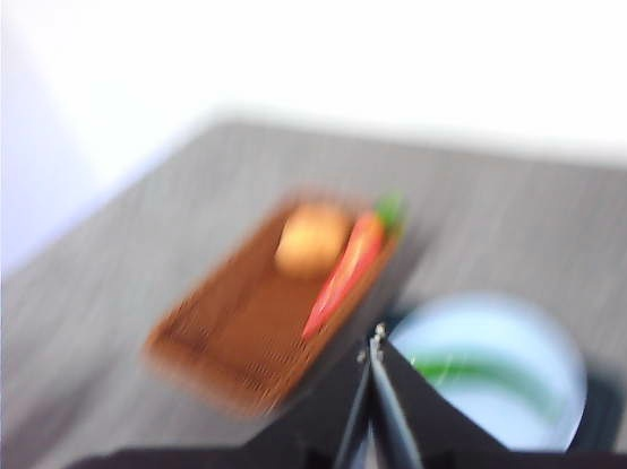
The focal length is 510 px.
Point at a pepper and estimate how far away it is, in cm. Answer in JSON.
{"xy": [481, 373], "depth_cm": 51.9}
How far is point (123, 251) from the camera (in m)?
0.790
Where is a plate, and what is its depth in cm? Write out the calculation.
Position in the image: (498, 327)
Edges: (428, 303), (578, 423)
Span in pixels = sqrt((578 - 428)**2 + (423 - 303)**2) = 192 px
Actual span ~ 21.0 cm
Distance from the camera = focal length * actual span / span in pixels = 510 * 21.0 / 192 = 55.8 cm
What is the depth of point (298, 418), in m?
0.088
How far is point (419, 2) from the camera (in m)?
0.727
